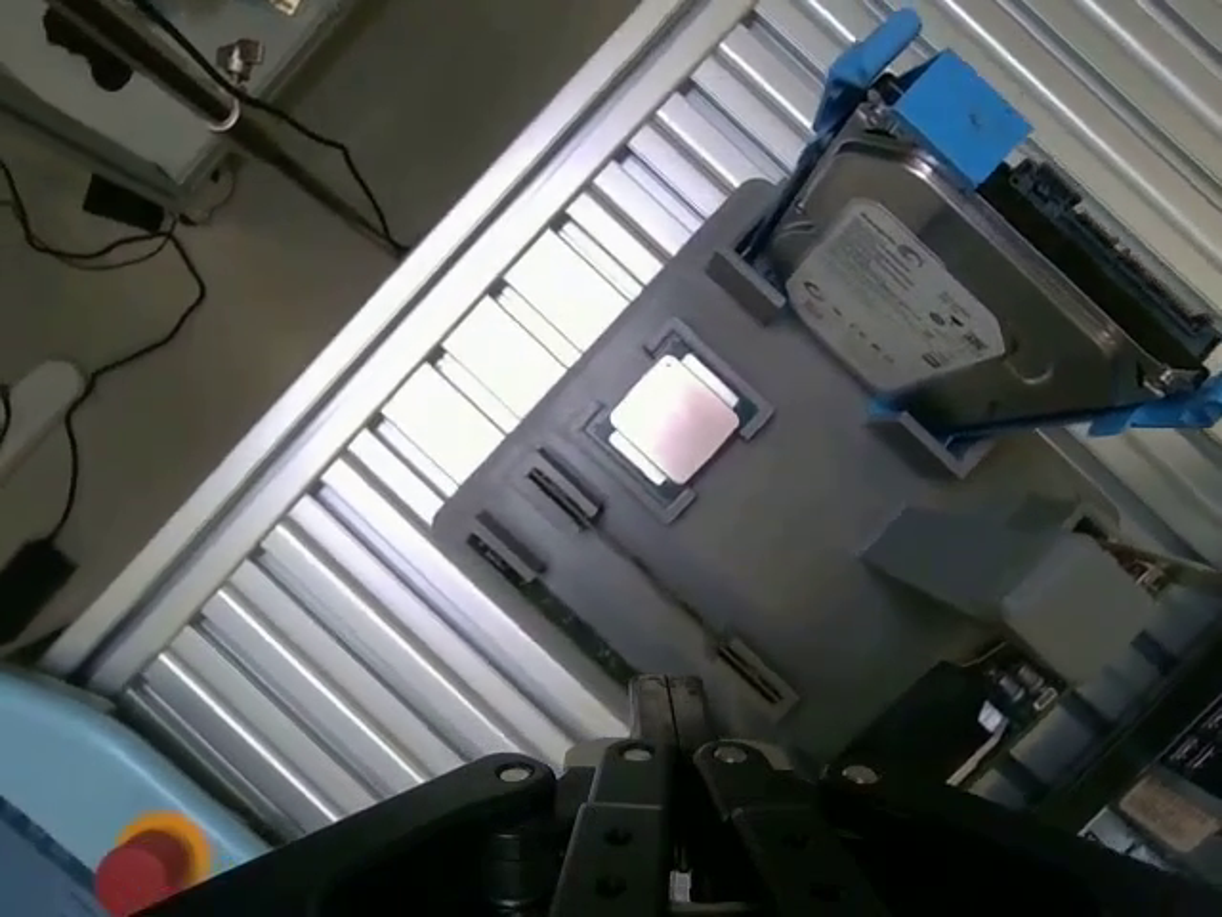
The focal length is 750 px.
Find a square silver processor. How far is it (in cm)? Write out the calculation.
Position in the image: (676, 415)
Opposite edges: (640, 455), (715, 379)
Size in pixels = √((715 − 640)² + (455 − 379)²) = 107 px
Physical size ≈ 4.4 cm
Depth = focal length × physical size / size in pixels = 750 × 4.4 / 107 = 30.8 cm
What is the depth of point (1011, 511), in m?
0.32
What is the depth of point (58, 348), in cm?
125.0
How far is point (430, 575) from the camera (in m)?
0.33
